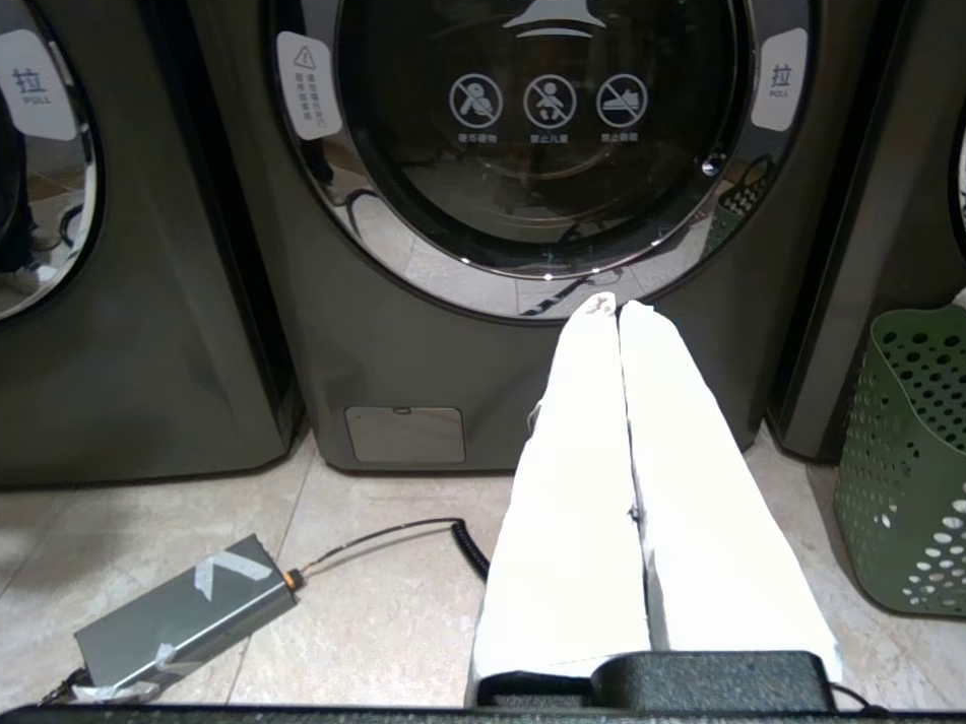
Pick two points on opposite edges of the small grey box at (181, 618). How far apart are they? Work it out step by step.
Physical size ≈ 10.6 cm
Edges: (162, 584), (205, 661)
Size in the image = √((205 − 162)² + (661 − 584)²) = 88 px
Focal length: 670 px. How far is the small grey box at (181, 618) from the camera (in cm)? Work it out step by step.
Distance = focal length × physical size / size in the image = 670 × 10.6 / 88 = 80.7 cm
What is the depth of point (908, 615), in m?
0.839
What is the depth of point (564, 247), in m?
0.783
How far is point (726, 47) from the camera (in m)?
0.660
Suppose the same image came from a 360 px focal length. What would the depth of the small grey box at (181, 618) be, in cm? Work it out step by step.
Distance = focal length × physical size / size in the image = 360 × 10.6 / 88 = 43.4 cm
